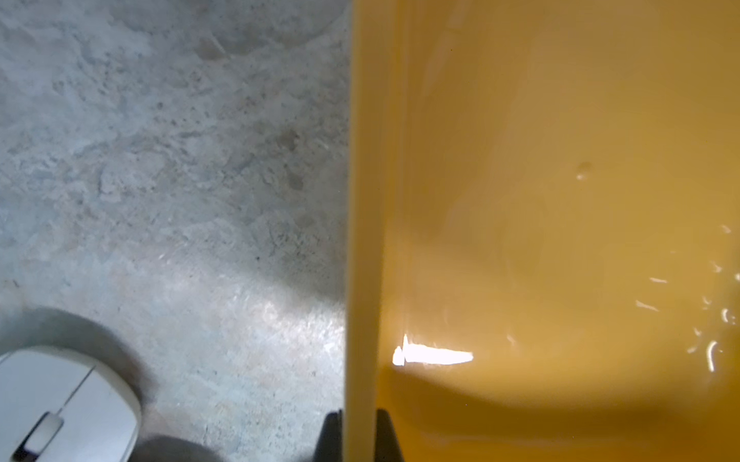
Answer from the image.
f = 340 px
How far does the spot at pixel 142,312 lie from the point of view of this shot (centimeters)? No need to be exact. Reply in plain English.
The range from the camera to the spot at pixel 142,312 is 12 cm.
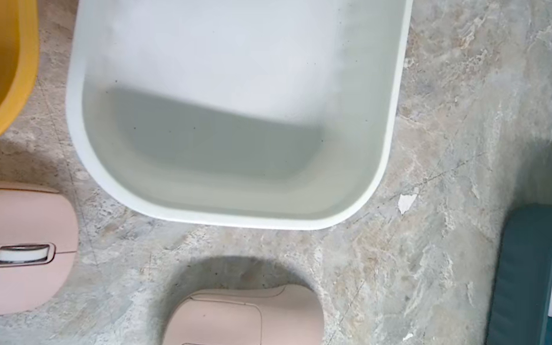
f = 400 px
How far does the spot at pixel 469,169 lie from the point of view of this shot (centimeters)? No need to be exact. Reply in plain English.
The range from the camera to the spot at pixel 469,169 is 34 cm.
